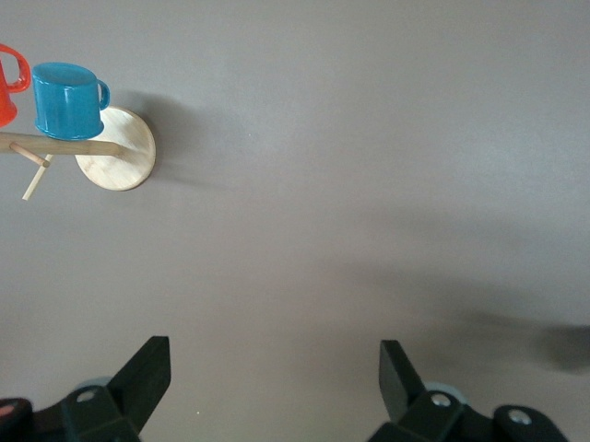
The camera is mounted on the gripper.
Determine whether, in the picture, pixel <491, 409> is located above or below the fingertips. Pixel <491, 409> appears below the fingertips in the picture.
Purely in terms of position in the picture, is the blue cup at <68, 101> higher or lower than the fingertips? In the picture, the blue cup at <68, 101> appears higher than the fingertips.
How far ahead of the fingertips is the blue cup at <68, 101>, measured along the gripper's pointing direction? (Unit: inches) About 10.4 in, forward only.
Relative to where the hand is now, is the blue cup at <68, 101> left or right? Left, I think.
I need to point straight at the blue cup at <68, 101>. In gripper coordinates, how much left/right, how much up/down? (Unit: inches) The gripper should go 10.1 in to the left and 7.2 in up.
